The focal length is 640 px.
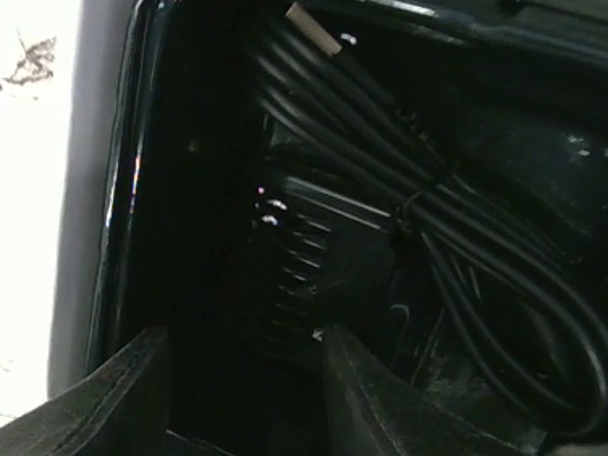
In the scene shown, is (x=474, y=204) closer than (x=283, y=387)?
Yes

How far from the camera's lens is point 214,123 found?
0.13m

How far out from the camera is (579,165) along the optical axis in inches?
4.85

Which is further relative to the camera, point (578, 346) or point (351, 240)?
point (351, 240)

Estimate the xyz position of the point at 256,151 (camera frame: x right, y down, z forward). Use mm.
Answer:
(-11, -17, 143)

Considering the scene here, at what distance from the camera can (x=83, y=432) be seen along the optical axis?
8.1cm

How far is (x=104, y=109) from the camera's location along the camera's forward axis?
0.12 metres

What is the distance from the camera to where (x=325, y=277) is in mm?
144

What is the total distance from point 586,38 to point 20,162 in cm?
17.2

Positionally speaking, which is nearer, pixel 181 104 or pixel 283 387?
pixel 181 104

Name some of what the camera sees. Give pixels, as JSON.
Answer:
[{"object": "coiled cable", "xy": [461, 251]}]

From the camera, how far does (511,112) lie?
12.5 centimetres

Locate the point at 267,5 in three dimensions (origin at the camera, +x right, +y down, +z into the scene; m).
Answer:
(-0.007, -0.043, 0.124)

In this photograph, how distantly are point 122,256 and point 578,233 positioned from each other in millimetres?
90

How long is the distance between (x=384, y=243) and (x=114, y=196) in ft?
0.19

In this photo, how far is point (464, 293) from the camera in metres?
0.13

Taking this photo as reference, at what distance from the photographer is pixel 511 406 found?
12.7 cm

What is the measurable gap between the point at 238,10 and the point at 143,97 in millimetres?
26
